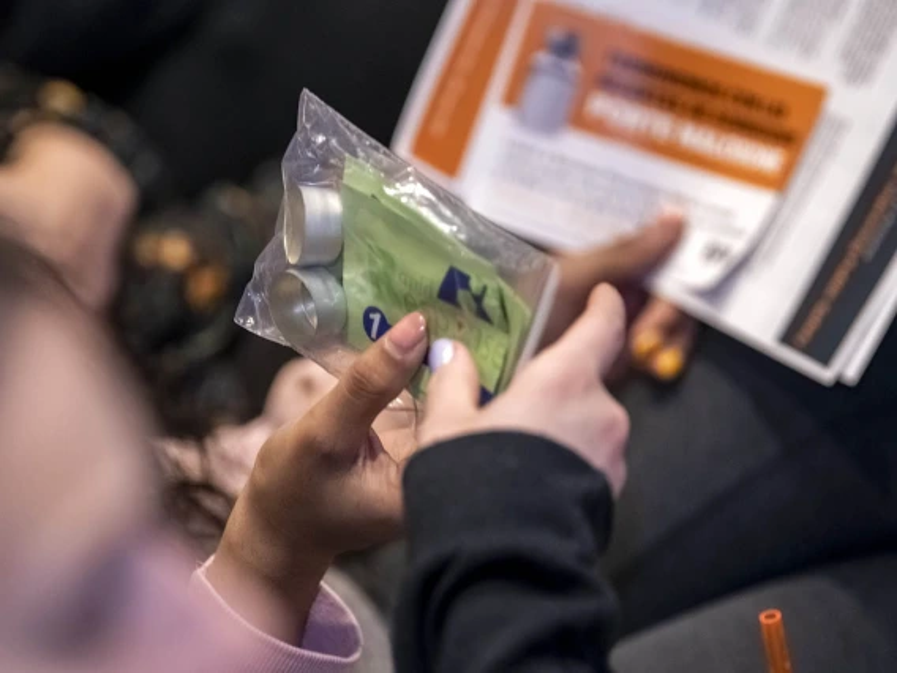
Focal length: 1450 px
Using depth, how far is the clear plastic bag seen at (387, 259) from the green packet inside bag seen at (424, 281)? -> 1.5 cm
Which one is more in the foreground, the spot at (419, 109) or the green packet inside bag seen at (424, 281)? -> Pretty sure it's the green packet inside bag seen at (424, 281).
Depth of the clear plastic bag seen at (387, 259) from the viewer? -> The clear plastic bag seen at (387, 259) sits about 49.7 cm away.
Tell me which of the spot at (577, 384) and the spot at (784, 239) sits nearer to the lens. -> The spot at (577, 384) is closest.
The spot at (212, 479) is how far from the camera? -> The spot at (212, 479) sits about 62.0 cm away.
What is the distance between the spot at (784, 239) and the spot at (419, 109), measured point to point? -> Around 20.4 cm, point to point.
